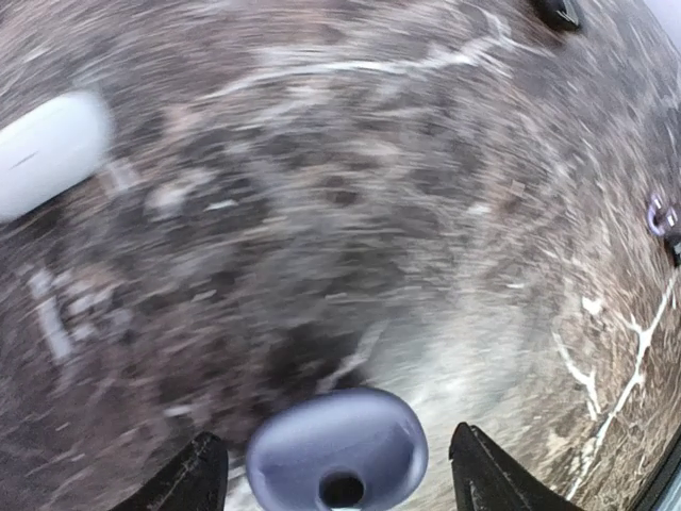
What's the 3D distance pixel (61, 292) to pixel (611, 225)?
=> About 29.2 centimetres
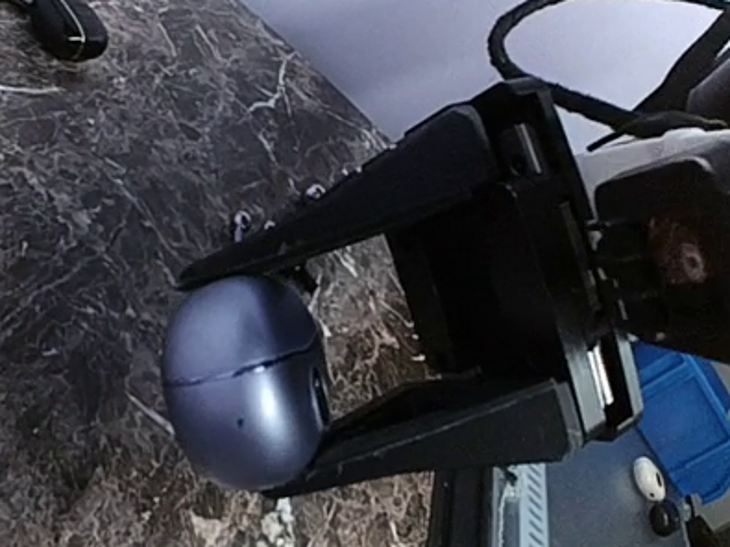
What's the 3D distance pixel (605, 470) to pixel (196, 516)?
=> About 48.6 centimetres
